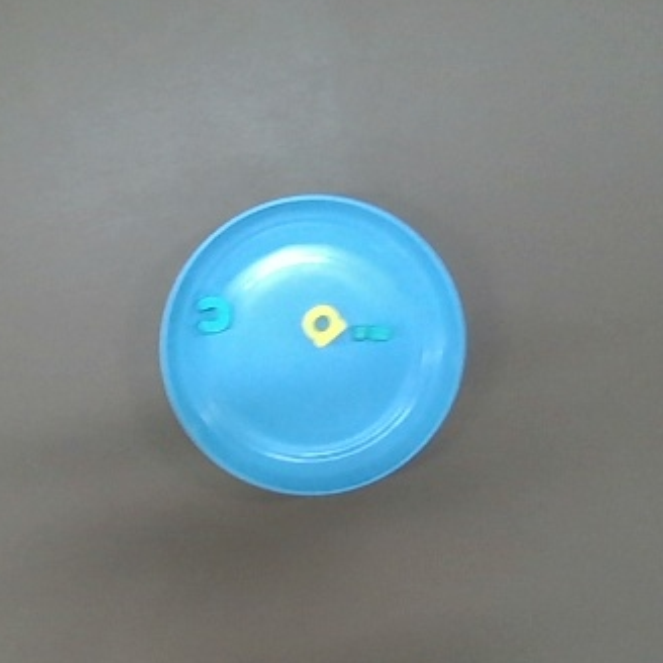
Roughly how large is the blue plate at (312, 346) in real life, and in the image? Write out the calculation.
True size ≈ 19.6 cm
Edges: (206, 452), (419, 239)
Size in the image = √((419 − 206)² + (452 − 239)²) = 301 px
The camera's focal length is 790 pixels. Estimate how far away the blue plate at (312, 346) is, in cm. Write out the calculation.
Distance = focal length × true size ÷ size in the image = 790 × 19.6 ÷ 301 = 51.4 cm
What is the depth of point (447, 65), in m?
0.500
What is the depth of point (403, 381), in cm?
53.0
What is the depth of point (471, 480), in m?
0.550
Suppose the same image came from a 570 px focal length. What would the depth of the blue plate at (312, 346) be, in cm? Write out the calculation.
Distance = focal length × true size ÷ size in the image = 570 × 19.6 ÷ 301 = 37.1 cm
